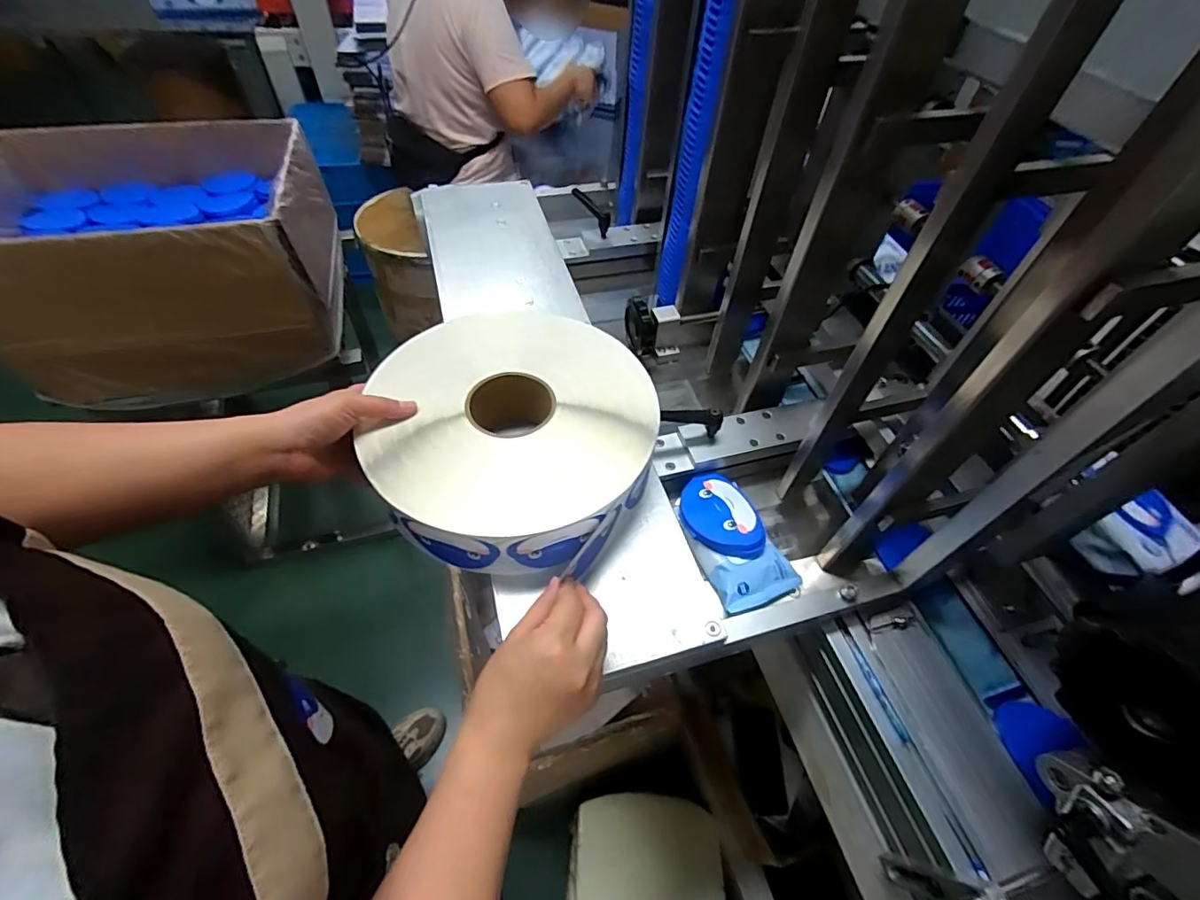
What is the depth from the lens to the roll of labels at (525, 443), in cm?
49.8
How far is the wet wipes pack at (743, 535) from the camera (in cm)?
52.3
